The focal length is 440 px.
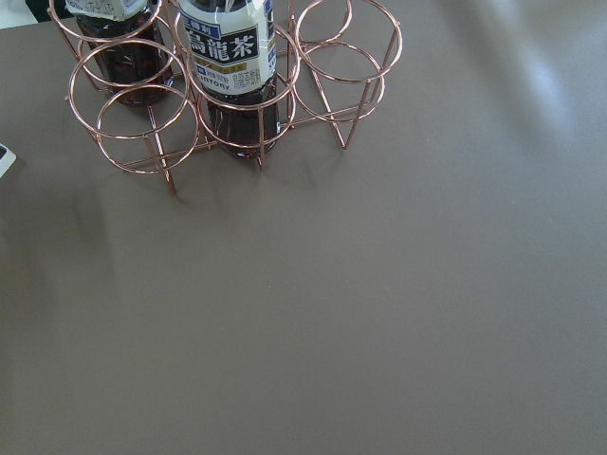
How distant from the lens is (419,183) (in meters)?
0.449

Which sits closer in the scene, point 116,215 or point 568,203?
point 116,215

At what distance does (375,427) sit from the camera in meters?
0.377

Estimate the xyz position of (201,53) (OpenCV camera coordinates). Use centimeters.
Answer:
(-7.2, -12.5, 31.1)

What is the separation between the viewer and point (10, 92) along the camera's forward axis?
17.40 inches

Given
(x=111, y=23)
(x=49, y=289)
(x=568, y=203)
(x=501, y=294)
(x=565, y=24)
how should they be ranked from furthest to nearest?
(x=565, y=24) → (x=568, y=203) → (x=501, y=294) → (x=49, y=289) → (x=111, y=23)

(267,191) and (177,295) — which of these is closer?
(177,295)

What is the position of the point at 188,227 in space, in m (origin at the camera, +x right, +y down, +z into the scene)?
(-0.109, -0.003, 0.415)

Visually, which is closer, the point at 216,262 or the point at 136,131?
the point at 216,262

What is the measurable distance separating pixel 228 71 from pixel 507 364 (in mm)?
348

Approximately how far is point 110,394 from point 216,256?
0.475 ft

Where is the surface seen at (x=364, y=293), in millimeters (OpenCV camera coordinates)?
(57, 59, 411)

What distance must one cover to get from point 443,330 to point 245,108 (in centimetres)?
26.3

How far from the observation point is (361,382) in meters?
0.387

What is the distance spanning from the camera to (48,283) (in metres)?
0.389

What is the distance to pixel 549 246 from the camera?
44.0cm

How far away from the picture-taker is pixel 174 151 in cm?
43.9

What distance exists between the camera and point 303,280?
41.0 cm

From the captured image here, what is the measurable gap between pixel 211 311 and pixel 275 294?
0.192 ft

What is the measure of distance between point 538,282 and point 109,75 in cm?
45.0

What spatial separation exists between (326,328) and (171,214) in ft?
0.591

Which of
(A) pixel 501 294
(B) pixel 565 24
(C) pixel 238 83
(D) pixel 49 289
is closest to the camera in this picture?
(C) pixel 238 83

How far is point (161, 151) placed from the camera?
1.434ft
